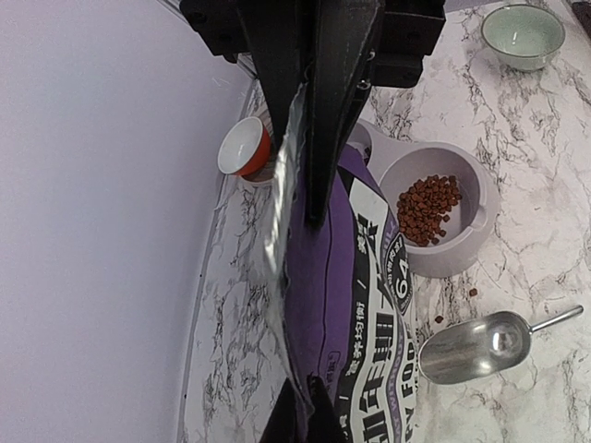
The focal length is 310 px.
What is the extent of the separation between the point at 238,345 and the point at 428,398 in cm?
30.8

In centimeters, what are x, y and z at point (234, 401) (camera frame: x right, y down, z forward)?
(-11.0, 28.3, 44.7)

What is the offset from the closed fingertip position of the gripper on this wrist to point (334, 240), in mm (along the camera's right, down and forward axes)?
(13, -48, 34)

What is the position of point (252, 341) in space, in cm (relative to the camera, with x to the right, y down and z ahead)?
(-7.7, 17.9, 46.5)

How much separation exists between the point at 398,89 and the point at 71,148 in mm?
551

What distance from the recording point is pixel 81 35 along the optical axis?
0.404 metres

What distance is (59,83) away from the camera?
15.17 inches

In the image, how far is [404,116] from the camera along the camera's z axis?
0.432 metres

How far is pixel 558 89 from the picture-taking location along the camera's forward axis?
0.292 metres

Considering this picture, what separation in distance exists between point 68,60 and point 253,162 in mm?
403

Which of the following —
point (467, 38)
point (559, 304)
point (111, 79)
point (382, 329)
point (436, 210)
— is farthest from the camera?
point (111, 79)

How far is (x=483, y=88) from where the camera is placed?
0.364 meters

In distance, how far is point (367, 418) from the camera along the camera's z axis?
5.41 inches

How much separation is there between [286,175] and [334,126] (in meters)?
0.023

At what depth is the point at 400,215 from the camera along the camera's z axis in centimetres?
37.3

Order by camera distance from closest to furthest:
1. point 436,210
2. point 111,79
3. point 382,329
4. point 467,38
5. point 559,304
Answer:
point 382,329
point 559,304
point 436,210
point 467,38
point 111,79

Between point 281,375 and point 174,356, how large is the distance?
0.871ft

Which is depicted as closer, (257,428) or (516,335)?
(516,335)

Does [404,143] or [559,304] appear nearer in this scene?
[559,304]

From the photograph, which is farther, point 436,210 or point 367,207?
point 436,210

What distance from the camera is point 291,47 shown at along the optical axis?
0.084 meters

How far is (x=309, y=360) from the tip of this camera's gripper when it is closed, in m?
0.011

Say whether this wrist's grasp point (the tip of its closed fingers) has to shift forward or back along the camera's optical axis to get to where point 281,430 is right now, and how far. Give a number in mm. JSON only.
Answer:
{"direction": "back", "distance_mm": 30}

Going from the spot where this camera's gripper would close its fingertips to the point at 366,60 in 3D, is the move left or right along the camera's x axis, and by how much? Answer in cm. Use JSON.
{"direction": "right", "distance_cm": 1.8}

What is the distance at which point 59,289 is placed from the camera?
39.1 cm

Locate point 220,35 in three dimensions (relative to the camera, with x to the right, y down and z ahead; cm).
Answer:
(-3.2, -7.7, 10.5)

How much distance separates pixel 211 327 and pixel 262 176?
0.947 feet
